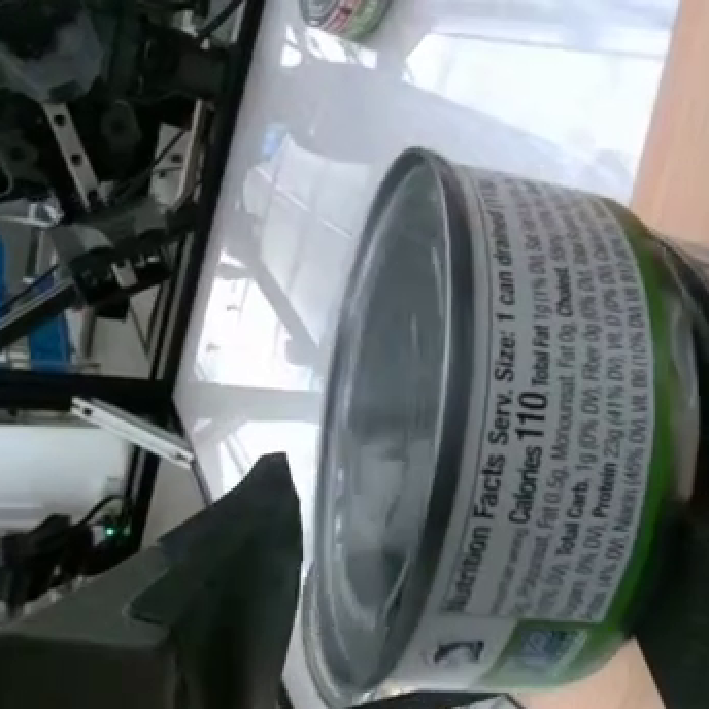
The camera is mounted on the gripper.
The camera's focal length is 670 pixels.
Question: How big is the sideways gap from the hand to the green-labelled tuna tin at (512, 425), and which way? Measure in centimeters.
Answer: right by 0.4

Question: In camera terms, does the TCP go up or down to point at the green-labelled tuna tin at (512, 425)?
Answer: up

